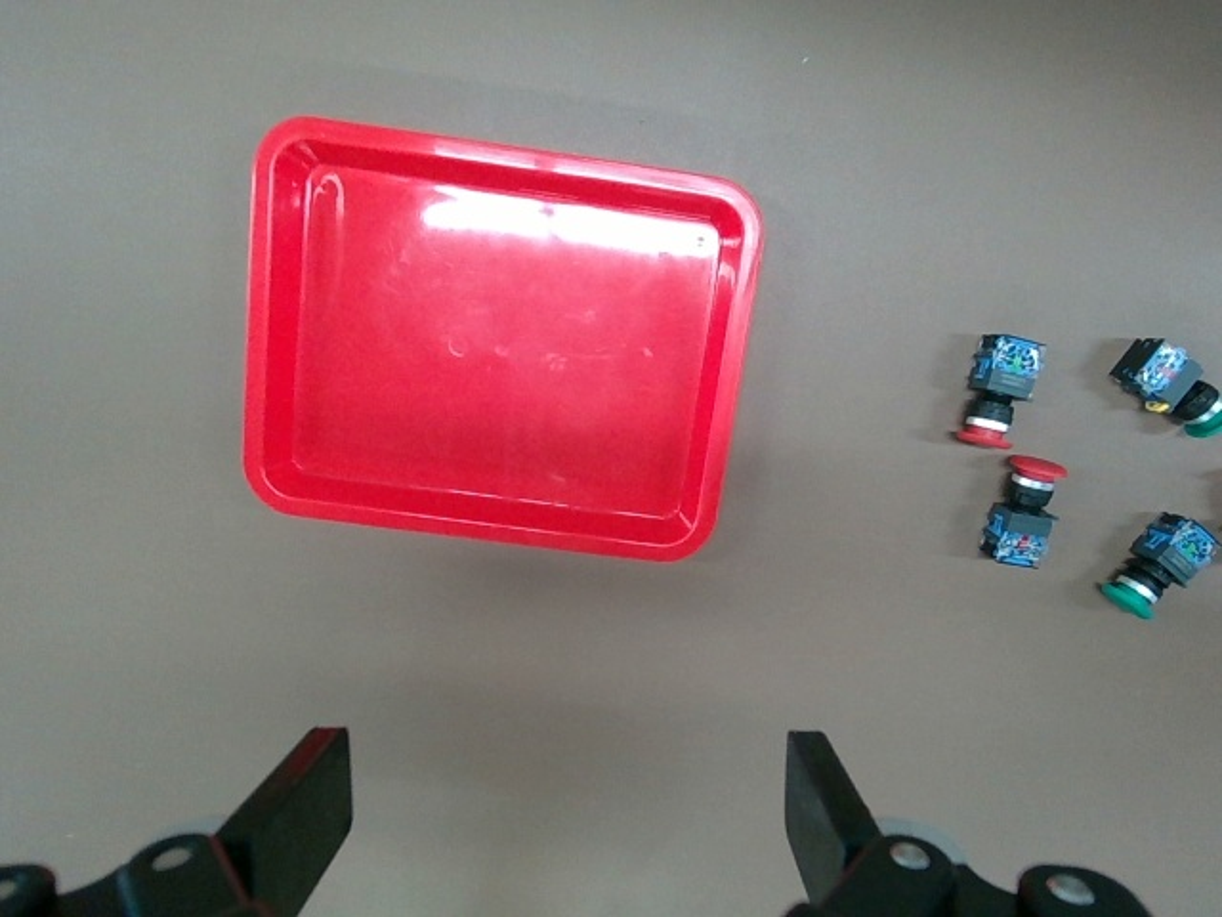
is the red tray thinner than 19 cm across
Answer yes or no.
no
Measure the red buttons located at (x=997, y=388) to the red tray located at (x=497, y=337), straight line. Round it. Reply in plain English.
Estimated: 35 cm.
